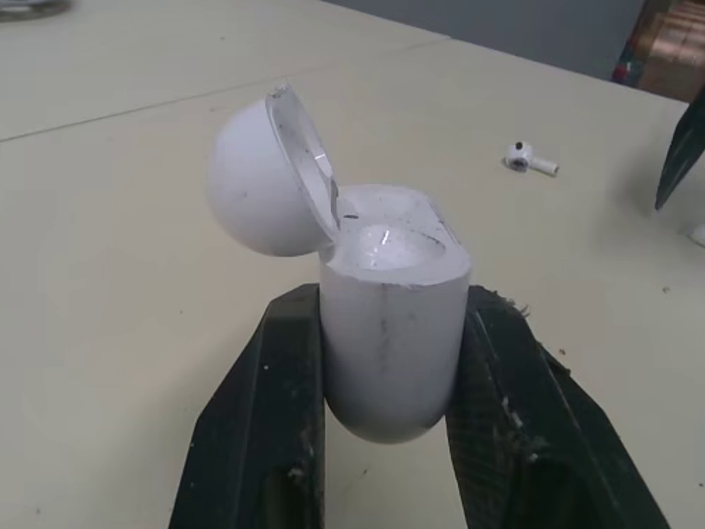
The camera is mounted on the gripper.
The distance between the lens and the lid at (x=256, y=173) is 6.8 cm.
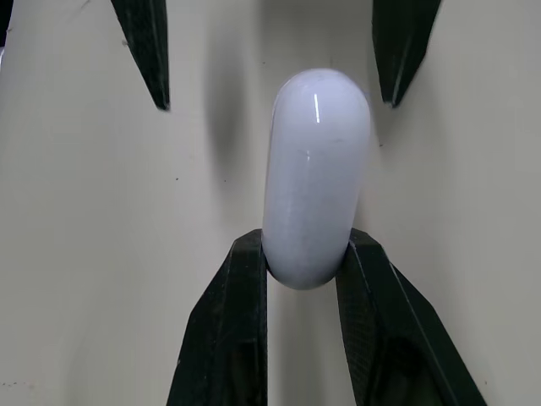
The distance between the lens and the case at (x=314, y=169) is 6.8 cm.
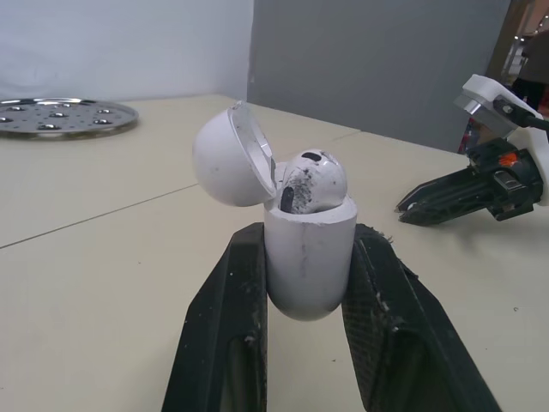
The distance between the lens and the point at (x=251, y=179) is 7.0 cm.
